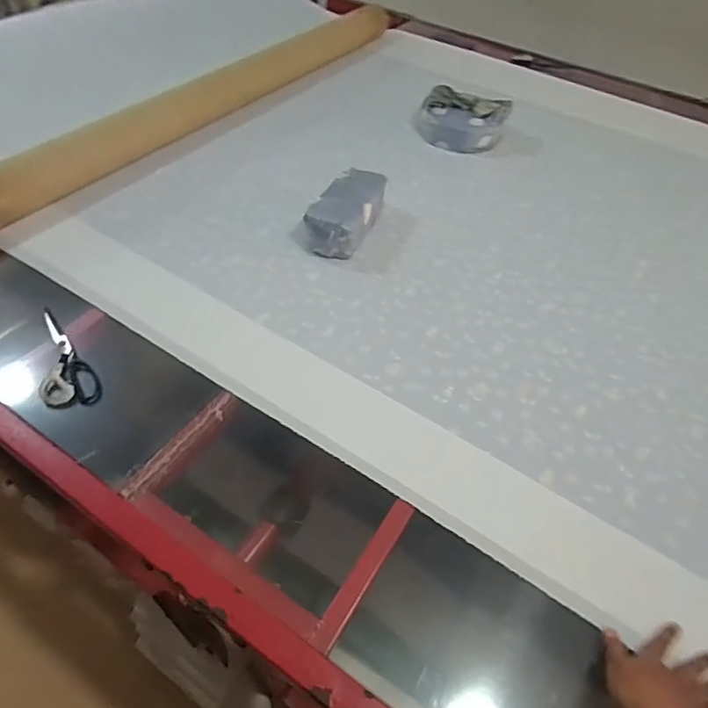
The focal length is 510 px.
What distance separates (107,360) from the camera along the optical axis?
1102 mm

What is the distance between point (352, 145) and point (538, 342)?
2.548ft

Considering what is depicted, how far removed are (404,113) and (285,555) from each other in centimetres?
127.0

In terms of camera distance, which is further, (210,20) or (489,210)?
(210,20)

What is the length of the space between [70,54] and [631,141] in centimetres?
177.8

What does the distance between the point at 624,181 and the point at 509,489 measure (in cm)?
106.8

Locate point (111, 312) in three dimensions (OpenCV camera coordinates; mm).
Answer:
(-446, -77, 935)

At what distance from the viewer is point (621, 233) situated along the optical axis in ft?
4.109

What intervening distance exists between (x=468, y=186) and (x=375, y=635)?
1.126m

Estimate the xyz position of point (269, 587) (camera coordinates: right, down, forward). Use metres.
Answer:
(-0.108, 0.296, 0.647)

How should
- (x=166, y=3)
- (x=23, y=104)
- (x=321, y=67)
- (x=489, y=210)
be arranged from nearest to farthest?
(x=489, y=210), (x=23, y=104), (x=321, y=67), (x=166, y=3)

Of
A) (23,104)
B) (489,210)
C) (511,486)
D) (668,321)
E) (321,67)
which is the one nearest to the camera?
(511,486)

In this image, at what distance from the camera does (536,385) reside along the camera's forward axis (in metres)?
0.887

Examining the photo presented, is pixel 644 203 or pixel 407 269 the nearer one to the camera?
pixel 407 269

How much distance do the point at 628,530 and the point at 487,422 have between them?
0.244 metres

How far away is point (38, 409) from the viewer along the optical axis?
1016 mm

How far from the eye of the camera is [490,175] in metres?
1.363

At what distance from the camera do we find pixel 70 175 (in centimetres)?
112.7

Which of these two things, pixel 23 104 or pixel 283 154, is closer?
pixel 283 154

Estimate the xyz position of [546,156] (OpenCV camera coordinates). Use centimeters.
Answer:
(55.2, -56.5, 146.0)

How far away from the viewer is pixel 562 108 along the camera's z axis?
5.668 feet

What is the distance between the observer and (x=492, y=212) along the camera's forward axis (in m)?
1.253

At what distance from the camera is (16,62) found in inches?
57.40
